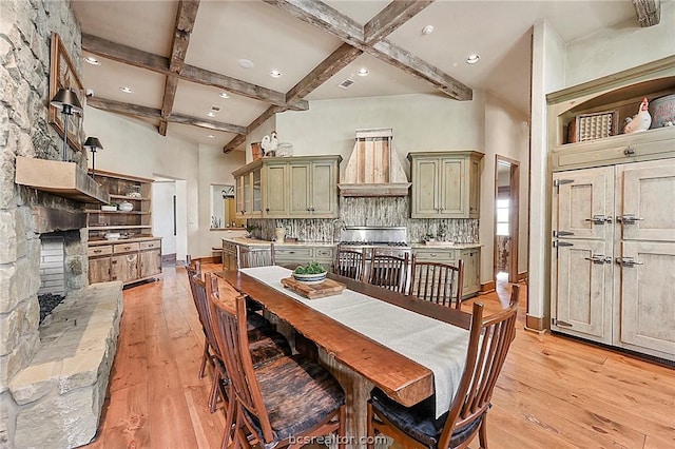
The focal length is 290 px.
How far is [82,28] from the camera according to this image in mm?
3256

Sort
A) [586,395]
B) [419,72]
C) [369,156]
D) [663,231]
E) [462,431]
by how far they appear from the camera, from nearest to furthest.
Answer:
[462,431] < [586,395] < [663,231] < [419,72] < [369,156]

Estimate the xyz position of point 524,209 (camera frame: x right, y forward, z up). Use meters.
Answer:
(3.62, 5.66, 0.30)

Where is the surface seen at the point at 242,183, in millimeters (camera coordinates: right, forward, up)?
(-2040, 6246, 868)

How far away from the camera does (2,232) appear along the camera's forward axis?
57.1 inches

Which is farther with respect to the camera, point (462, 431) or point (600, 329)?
point (600, 329)

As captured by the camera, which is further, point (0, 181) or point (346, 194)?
point (346, 194)

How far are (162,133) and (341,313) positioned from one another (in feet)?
22.2

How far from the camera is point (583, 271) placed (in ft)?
9.34

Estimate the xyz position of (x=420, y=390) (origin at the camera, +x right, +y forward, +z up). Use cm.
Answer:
(28, 98, -56)

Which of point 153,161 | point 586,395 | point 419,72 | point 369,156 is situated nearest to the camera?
point 586,395

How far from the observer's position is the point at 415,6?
266 centimetres

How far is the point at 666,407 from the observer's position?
6.30 ft

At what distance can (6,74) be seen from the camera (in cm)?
153

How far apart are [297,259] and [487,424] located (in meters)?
3.31

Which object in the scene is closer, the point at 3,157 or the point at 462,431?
the point at 462,431

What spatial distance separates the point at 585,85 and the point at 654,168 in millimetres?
1035

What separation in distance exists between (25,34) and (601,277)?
472 centimetres

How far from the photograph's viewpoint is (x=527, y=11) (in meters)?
2.97

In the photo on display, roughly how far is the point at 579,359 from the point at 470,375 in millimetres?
2389

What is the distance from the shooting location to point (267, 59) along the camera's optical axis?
3.83 m

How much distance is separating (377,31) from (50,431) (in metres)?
3.98

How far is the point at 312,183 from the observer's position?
16.0ft
